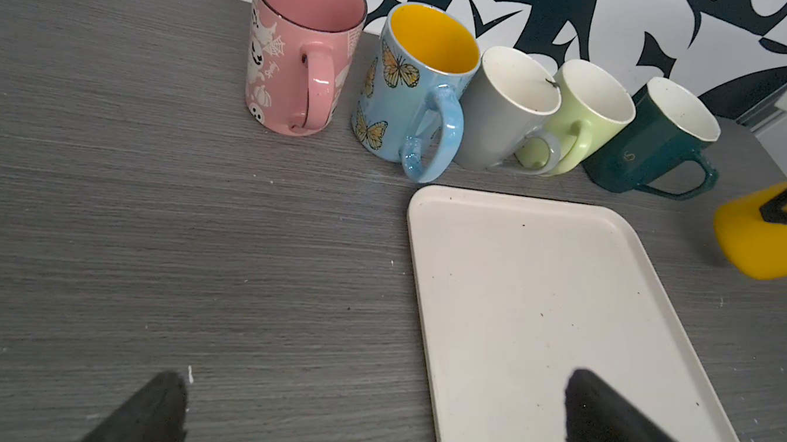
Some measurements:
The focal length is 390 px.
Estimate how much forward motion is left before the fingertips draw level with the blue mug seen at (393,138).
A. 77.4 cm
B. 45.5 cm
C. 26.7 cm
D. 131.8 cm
C. 26.7 cm
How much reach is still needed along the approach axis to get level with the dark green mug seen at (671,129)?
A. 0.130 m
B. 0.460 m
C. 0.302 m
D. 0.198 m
C. 0.302 m
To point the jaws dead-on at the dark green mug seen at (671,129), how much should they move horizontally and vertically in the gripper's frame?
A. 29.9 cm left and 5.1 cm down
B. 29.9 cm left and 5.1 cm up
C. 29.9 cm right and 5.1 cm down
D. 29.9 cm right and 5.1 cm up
C. 29.9 cm right and 5.1 cm down
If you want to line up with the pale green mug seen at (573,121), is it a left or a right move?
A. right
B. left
A. right
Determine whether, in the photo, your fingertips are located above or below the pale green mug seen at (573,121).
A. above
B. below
B. below
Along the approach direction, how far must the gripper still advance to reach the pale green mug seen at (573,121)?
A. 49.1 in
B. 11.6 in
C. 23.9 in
B. 11.6 in
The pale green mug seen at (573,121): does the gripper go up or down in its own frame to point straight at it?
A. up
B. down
B. down
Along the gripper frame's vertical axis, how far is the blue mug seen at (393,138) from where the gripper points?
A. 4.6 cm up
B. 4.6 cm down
B. 4.6 cm down
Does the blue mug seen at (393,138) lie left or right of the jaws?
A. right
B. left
A. right
